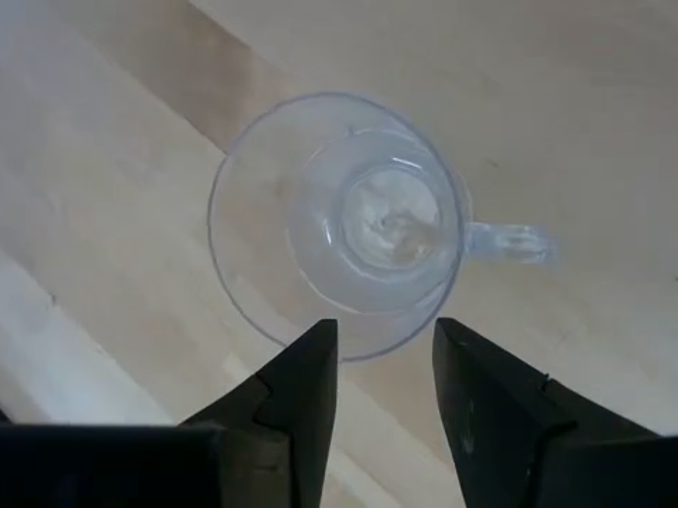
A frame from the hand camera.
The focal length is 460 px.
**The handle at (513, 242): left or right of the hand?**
right

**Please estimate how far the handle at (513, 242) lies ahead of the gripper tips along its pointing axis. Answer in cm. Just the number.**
7.8

